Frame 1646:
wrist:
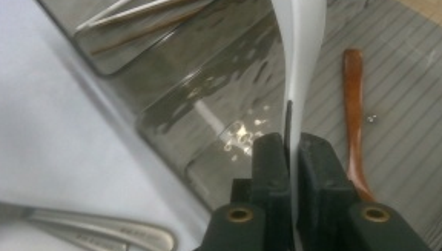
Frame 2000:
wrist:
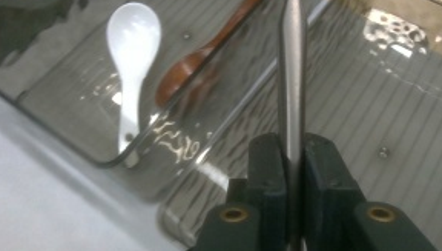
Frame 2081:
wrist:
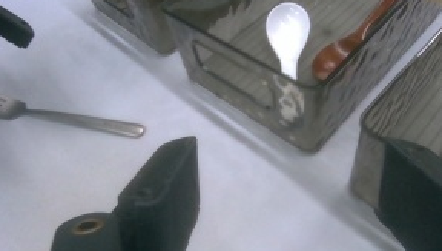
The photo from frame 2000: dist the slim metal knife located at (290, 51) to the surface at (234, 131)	9.1 centimetres
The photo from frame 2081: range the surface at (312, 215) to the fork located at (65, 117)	23.9 centimetres
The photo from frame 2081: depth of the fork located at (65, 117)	32.4 centimetres
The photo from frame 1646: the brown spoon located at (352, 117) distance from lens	23.7 centimetres
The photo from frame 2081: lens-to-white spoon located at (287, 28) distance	31.8 centimetres
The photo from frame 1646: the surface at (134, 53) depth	31.6 centimetres
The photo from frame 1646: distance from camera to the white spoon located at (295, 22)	9.3 centimetres
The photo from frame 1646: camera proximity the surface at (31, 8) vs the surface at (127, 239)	the surface at (127, 239)
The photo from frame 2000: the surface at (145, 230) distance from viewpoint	22.3 centimetres
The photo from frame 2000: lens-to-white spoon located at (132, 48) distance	27.3 centimetres
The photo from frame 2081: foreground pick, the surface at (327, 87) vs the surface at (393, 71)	the surface at (327, 87)
